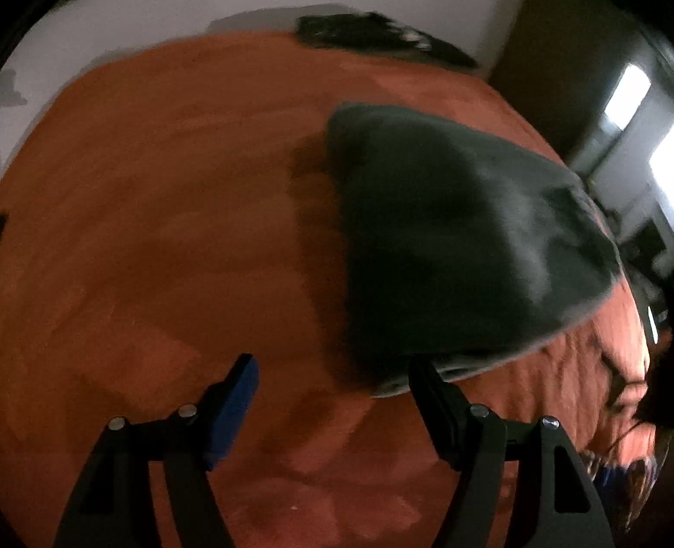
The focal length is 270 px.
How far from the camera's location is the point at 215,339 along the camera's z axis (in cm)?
15.8

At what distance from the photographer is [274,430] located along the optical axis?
5.50 inches

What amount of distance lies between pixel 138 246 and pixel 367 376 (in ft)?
0.686

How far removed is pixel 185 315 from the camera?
161 mm

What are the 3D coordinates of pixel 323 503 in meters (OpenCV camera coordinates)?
(-0.008, 0.145, 0.122)

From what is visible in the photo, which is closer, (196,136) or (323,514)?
(323,514)

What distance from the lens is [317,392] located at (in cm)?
15.5

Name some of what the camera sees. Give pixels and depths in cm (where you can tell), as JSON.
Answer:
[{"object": "dark grey folded garment", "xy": [456, 235]}, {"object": "orange-red bedspread", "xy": [162, 218], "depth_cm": 19.1}, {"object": "pale wall", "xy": [141, 19]}]

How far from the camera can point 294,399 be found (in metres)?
0.151

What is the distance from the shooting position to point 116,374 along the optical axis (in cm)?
12.9

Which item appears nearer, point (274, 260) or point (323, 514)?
point (323, 514)

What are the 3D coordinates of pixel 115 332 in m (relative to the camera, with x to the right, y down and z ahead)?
(-0.165, 0.041, 0.142)

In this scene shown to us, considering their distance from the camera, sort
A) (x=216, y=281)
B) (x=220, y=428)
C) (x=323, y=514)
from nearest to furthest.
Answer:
1. (x=220, y=428)
2. (x=323, y=514)
3. (x=216, y=281)

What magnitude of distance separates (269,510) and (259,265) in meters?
0.173

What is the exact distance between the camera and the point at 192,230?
0.628 ft

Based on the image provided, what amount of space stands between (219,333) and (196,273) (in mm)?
50

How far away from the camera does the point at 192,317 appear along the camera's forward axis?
0.161m

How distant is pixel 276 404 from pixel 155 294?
119 mm
